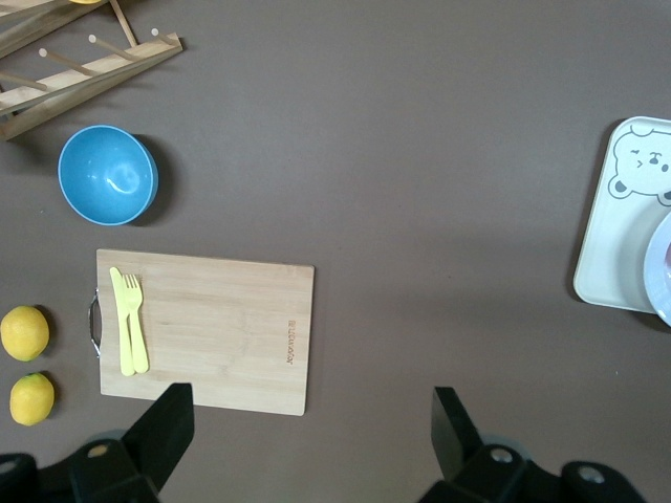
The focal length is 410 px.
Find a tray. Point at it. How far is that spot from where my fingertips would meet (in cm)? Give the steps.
Where the fingertips would meet: pixel (313, 409), depth: about 16.4 cm
Tray: pixel (608, 262), depth: about 58.4 cm
Forward = object depth - fingertip depth = 58.4 - 16.4 = 42.0 cm
Right of the fingertips: about 40.1 cm
Down from the fingertips: about -5.3 cm
Straight-line distance = sqrt(forward^2 + right^2 + down^2) = sqrt(42.0^2 + 40.1^2 + (-5.3)^2) = 58.3 cm
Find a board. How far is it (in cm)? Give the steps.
Position in the image: (219, 331)
Edge pixels: (102, 324), (309, 341)
Size in pixels = sqrt((309 - 102)^2 + (341 - 324)^2) = 208 px
True size: about 32.4 cm
Depth = focal length * true size / size in pixels = 410 * 32.4 / 208 = 63.9 cm
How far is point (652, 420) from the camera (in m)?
0.620
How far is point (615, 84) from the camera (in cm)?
55.1
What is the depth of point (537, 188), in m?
0.578
